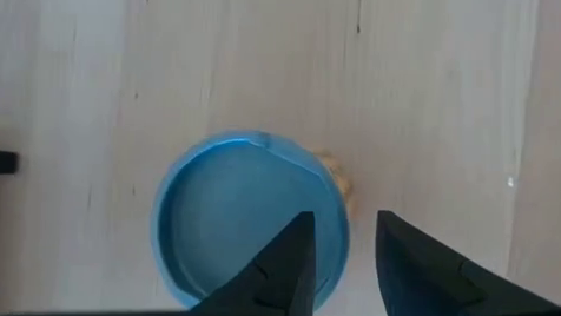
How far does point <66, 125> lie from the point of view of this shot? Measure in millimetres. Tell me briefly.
Seen from the camera, point <66, 125> lies at a depth of 207 millimetres.
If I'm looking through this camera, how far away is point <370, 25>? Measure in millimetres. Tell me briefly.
From the lens, point <370, 25> is about 168 millimetres away.
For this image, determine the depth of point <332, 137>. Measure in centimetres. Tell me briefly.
The depth of point <332, 137> is 17.2 centimetres.
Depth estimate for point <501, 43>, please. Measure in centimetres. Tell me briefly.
In this image, the depth of point <501, 43> is roughly 15.4 centimetres.
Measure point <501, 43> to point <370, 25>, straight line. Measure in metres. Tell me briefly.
A straight line from point <501, 43> to point <370, 25> would be 0.056 metres long.
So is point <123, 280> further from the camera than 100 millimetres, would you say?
Yes.
